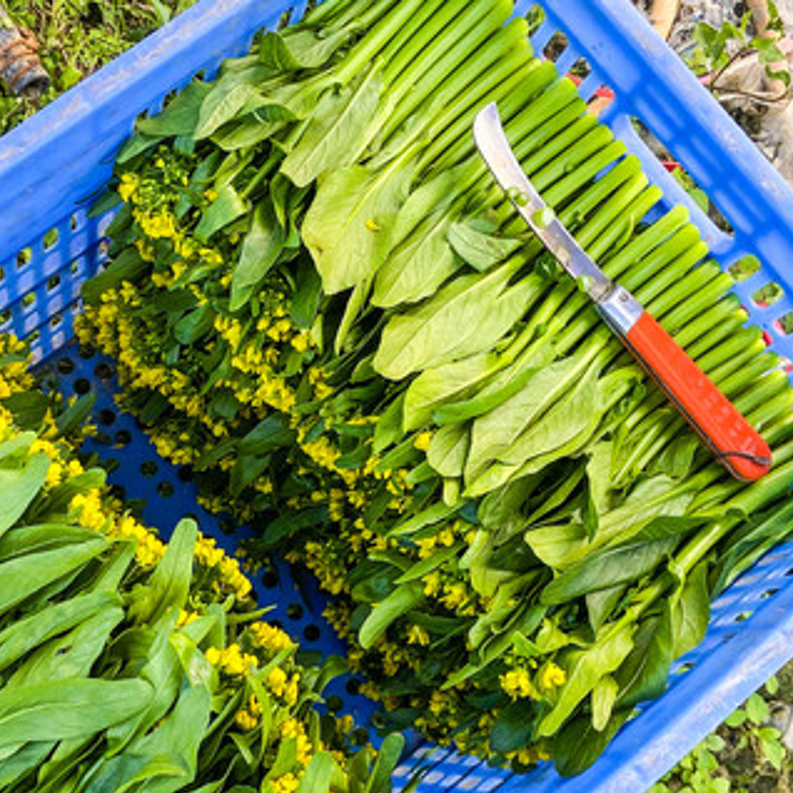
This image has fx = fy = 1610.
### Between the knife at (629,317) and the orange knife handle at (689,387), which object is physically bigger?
The knife

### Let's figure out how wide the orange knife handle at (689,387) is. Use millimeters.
19 millimeters

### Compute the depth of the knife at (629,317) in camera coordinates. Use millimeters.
724 millimeters

